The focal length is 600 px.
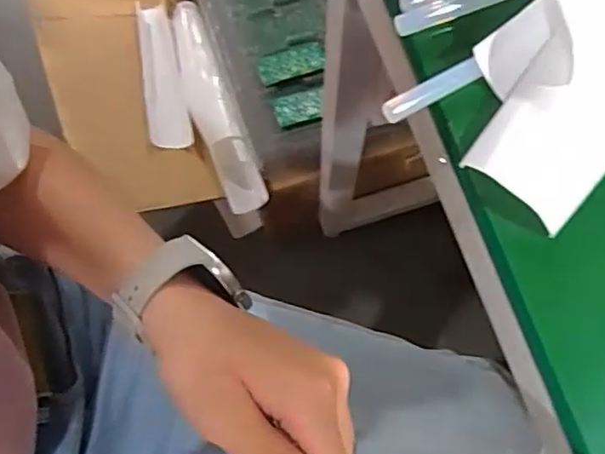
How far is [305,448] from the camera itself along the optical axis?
9.52 inches

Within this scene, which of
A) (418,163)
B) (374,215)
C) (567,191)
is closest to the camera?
(567,191)

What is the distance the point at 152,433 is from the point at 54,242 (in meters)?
0.19

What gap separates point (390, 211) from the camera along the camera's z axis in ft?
3.44

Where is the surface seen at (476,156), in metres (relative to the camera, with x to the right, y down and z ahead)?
(0.086, -0.035, 0.295)

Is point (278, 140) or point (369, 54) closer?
point (369, 54)

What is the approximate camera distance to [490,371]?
1.705ft

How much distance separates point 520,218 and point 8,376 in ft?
0.92

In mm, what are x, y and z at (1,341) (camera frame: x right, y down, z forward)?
(-159, 60, 326)

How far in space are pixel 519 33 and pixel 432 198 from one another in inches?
29.03

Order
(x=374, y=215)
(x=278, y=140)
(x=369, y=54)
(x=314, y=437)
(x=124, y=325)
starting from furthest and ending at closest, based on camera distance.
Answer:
(x=374, y=215) → (x=278, y=140) → (x=369, y=54) → (x=124, y=325) → (x=314, y=437)

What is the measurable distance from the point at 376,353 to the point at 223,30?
1.908 ft

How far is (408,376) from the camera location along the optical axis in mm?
460

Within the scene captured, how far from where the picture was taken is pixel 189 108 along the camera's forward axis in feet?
2.90

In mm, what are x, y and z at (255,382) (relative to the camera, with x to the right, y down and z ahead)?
(-19, 63, 243)

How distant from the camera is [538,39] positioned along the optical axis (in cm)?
30.7

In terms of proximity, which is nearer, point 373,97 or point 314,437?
point 314,437

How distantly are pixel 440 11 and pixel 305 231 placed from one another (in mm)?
783

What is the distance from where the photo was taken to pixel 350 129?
0.67 metres

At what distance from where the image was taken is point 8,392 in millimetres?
328

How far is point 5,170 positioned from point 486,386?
15.28 inches

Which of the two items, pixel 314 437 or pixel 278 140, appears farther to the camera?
pixel 278 140

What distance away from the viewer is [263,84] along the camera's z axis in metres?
0.84
